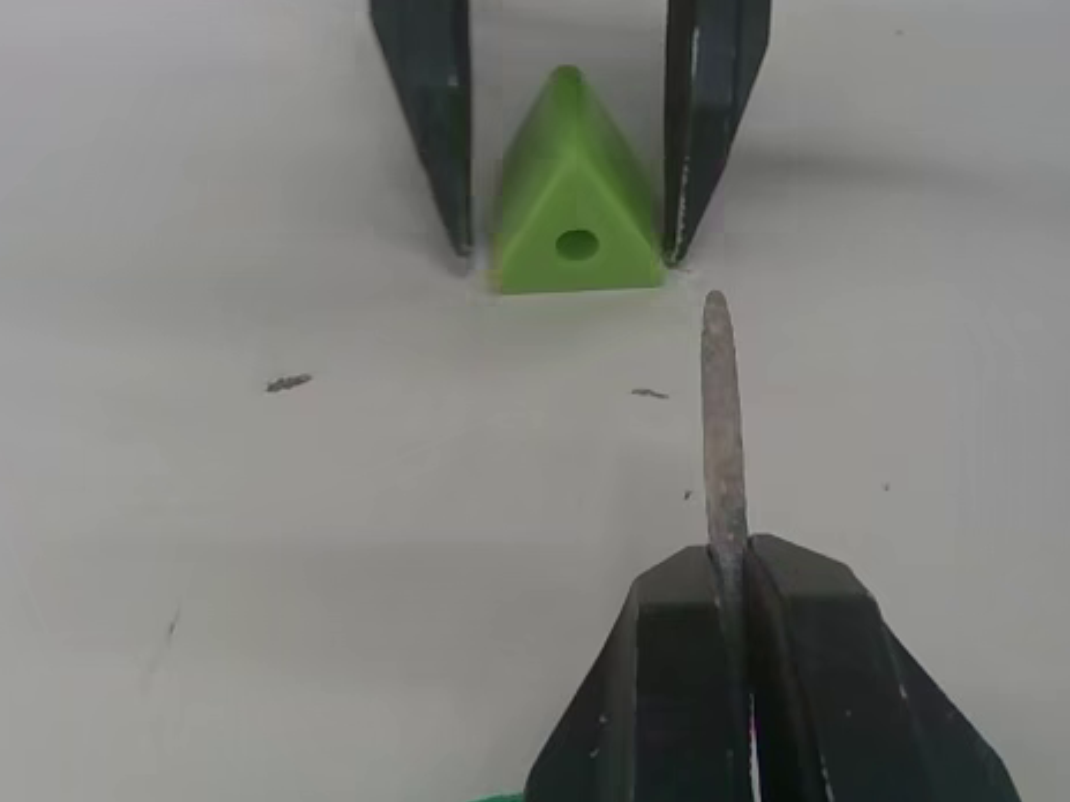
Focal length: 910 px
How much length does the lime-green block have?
42 mm
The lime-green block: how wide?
27 mm
